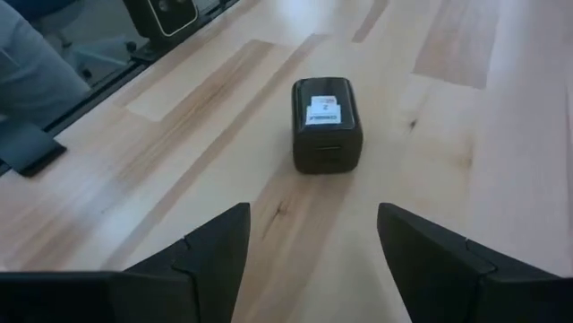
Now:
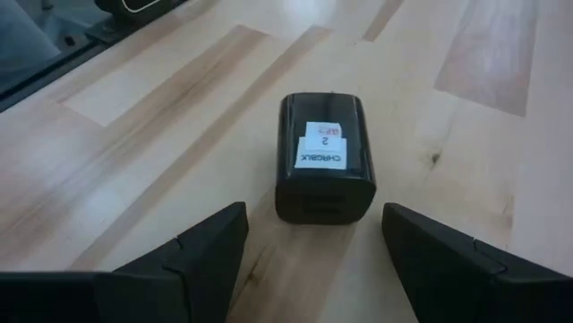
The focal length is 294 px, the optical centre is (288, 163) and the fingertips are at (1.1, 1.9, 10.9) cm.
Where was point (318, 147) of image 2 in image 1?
[320, 111]
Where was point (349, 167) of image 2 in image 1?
[343, 121]
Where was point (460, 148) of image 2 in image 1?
[433, 115]
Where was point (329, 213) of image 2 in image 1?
[332, 160]
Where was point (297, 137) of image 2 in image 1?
[306, 106]
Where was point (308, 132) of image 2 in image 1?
[313, 103]
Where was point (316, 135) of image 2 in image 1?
[319, 104]
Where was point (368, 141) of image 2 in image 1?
[356, 106]
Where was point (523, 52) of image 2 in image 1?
[485, 41]
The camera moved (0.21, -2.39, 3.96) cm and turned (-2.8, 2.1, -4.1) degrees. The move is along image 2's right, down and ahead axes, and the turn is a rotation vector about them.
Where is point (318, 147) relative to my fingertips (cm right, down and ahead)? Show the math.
Match in image 1: (320, 111)
Lens distortion: small
Corrected for the turn = (320, 111) rotated by (2.8, -2.1, 4.1) degrees = (314, 98)
Disparity in y = 98 - 147 = -49 px
Pixels from centre = 98 - 163 = -65 px
Depth = (focal length * move down - pixels from centre * move ahead) / disparity = (294 * (-2.39) - (-65) * 3.96) / (-49) = (-702.66 - (-257.4)) / (-49) = -445.26 / (-49) = 9.1 cm
Right of the camera = (x - centre x) * depth / focal length = (318 - 288) * 9.1 / 294 = 0.9 cm
Down from the camera = (y - centre y) * depth / focal length = (147 - 163) * 9.1 / 294 = -0.5 cm
Offset = (right, down, depth) - fingertips = (0.9, -0.5, 9.1) - (1.1, 1.9, 10.9) = (-0.2, -2.4, -1.8) cm
Between the fingers? no
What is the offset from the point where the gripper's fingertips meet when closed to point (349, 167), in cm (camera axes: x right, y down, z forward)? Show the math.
Match in image 1: (343, 121)
Lens distortion: small
Corrected for the turn = (343, 121) rotated by (2.8, -2.1, 4.1) degrees = (336, 110)
Disparity in y = 110 - 167 = -57 px
Pixels from centre = 110 - 163 = -53 px
Depth = (focal length * move down - pixels from centre * move ahead) / disparity = (294 * (-2.39) - (-53) * 3.96) / (-57) = (-702.66 - (-209.88)) / (-57) = -492.78 / (-57) = 8.6 cm
Right of the camera = (x - centre x) * depth / focal length = (349 - 288) * 8.6 / 294 = 1.8 cm
Down from the camera = (y - centre y) * depth / focal length = (167 - 163) * 8.6 / 294 = 0.1 cm
Offset = (right, down, depth) - fingertips = (1.8, 0.1, 8.6) - (1.1, 1.9, 10.9) = (0.7, -1.8, -2.3) cm
Between the fingers? no
